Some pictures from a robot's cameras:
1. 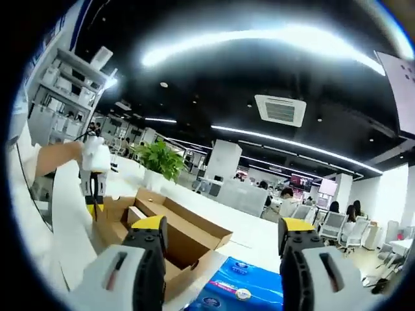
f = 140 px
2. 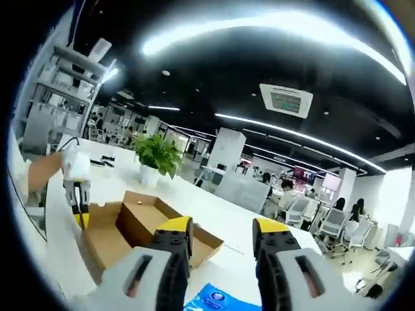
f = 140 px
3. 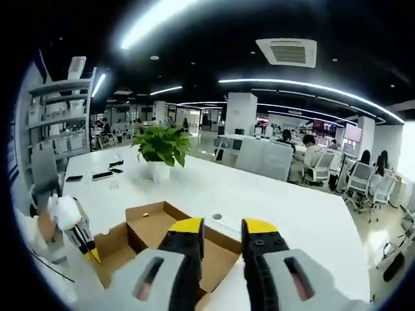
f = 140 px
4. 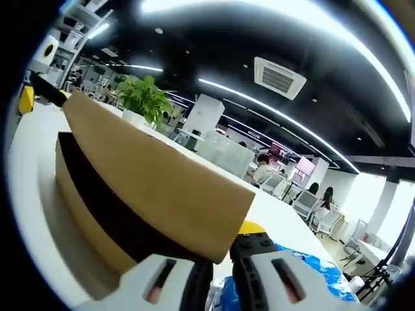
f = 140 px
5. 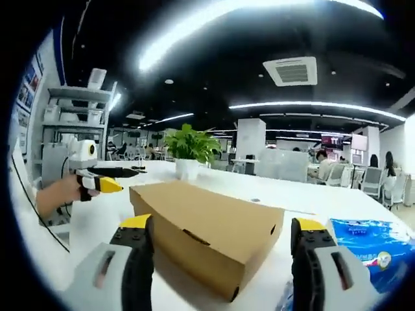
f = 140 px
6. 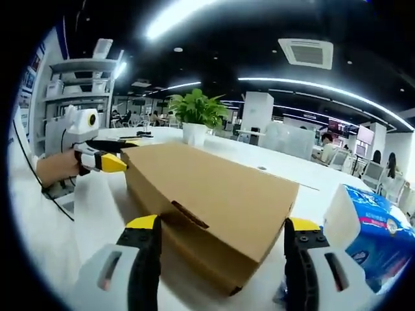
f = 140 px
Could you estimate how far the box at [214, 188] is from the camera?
Looks like 0.14 m.
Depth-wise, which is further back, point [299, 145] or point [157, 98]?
Point [157, 98], by depth.
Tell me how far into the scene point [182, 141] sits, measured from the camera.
I'd estimate 0.88 m.
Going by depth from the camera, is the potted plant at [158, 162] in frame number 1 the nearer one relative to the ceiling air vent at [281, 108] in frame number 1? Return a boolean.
true
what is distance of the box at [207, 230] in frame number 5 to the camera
That's 0.14 m.
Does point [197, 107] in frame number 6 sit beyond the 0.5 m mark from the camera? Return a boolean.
true
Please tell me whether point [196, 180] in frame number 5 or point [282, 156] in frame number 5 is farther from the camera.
Point [282, 156] in frame number 5 is more distant.
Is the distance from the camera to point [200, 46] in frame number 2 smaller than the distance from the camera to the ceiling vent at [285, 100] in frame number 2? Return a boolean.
true
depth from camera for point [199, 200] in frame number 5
About 0.24 m from the camera.
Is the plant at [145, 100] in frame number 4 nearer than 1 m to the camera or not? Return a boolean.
true
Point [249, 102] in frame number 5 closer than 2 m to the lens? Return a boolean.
false
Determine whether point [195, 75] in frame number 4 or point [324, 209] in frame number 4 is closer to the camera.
Closer: point [324, 209] in frame number 4
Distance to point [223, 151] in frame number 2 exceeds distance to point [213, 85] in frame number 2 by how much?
Looks like 2.28 m.
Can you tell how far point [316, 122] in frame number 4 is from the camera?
Roughly 2.81 m.
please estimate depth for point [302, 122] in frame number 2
I'd estimate 2.80 m.
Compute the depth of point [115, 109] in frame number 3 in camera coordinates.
That's 4.18 m.
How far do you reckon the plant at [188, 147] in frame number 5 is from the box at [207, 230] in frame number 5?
Roughly 0.64 m.
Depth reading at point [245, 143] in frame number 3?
Close to 1.14 m.
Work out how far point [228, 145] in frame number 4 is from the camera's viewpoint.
It's 1.18 m away.
